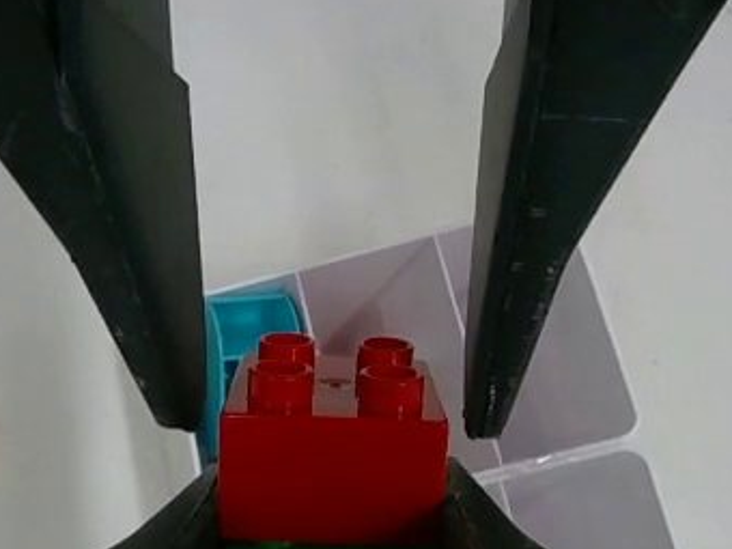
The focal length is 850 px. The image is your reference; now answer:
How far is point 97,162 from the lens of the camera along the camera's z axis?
99 millimetres

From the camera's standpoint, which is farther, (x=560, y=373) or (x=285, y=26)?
(x=285, y=26)

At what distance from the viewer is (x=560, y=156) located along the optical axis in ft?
0.33

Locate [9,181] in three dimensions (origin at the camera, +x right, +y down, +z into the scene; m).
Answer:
(-0.167, -0.043, 0.406)

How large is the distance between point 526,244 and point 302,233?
0.34 meters

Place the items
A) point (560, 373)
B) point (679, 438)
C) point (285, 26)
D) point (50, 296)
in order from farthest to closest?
point (285, 26) > point (679, 438) > point (50, 296) > point (560, 373)

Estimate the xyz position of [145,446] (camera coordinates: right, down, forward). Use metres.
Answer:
(-0.098, 0.076, 0.371)

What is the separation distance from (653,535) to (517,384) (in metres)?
0.19

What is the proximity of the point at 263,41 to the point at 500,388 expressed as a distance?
15.82 inches

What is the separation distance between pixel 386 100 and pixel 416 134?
2.7 centimetres

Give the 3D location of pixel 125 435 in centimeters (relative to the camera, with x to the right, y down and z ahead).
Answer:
(-10.6, 7.1, 37.1)

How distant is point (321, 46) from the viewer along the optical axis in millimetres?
506

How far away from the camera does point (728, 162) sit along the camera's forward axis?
1.896 ft

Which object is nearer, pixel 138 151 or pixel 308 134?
pixel 138 151

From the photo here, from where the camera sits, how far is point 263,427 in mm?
118

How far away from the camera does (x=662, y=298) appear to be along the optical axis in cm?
50.7

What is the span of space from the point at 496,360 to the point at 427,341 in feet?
0.71

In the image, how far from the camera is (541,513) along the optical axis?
34.3 cm

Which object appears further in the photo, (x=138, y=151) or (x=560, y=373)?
(x=560, y=373)

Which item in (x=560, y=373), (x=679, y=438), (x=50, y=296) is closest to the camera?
(x=560, y=373)

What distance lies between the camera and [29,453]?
1.162 feet

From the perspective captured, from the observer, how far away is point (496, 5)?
569mm

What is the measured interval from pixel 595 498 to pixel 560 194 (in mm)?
238
